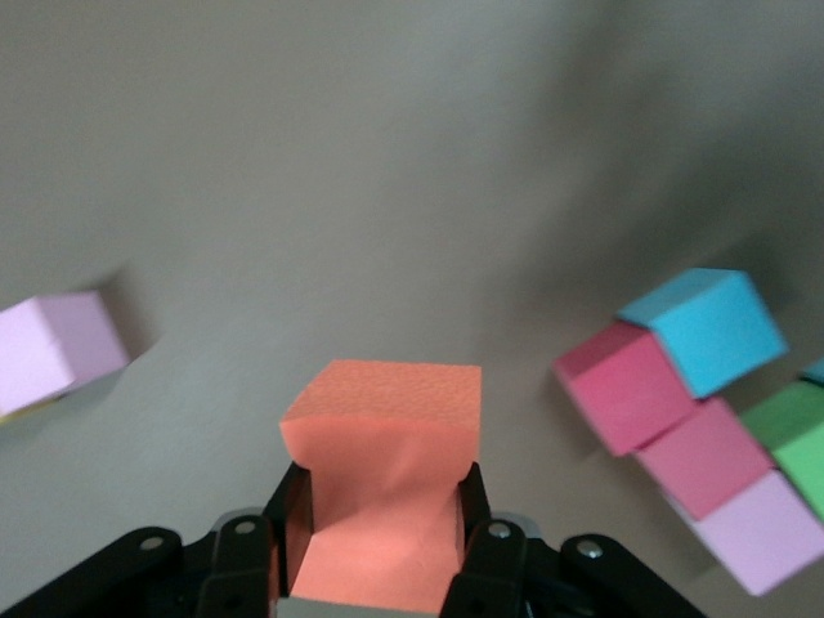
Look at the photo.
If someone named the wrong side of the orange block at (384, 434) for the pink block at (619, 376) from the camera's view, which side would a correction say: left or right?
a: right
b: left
a
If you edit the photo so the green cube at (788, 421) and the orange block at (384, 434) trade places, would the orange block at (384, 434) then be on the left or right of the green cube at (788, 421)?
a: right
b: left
a
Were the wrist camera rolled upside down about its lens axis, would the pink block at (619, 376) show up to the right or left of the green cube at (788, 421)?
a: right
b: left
a
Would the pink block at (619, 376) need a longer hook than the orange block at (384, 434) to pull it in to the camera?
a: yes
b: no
a
